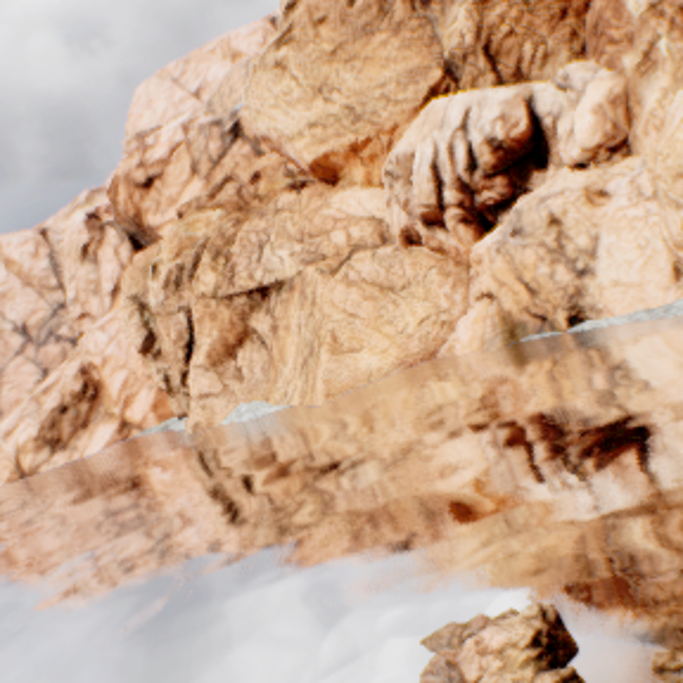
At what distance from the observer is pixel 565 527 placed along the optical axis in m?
15.8

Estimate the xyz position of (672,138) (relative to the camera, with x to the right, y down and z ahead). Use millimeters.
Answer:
(11919, -7155, 29824)

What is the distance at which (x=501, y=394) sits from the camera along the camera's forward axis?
29.5 meters

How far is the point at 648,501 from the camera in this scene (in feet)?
51.3

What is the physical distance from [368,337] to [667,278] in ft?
58.5

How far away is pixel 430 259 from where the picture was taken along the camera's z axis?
1963 inches

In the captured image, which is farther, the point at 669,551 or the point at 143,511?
the point at 143,511

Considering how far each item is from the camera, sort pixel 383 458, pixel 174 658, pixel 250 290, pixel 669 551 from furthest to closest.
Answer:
pixel 250 290, pixel 383 458, pixel 174 658, pixel 669 551

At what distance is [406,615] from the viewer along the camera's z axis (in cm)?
1438

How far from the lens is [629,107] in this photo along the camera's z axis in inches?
1481

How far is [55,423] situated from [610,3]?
53487 millimetres

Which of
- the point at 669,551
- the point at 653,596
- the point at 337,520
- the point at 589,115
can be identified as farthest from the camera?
the point at 589,115

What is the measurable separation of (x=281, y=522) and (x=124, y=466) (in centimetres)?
2917

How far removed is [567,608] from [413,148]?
127 ft

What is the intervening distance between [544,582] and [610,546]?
1505 millimetres

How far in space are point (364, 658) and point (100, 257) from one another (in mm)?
71962

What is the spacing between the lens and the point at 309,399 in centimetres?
4527

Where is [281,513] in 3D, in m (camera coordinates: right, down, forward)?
(-2.06, 5.77, 24.49)

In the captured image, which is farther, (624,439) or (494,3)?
(494,3)

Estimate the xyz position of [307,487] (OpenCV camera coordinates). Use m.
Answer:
(-1.29, 5.28, 26.48)

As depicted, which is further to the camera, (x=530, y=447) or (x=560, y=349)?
(x=560, y=349)

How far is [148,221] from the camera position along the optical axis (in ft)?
249

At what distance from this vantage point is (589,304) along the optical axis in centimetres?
3655
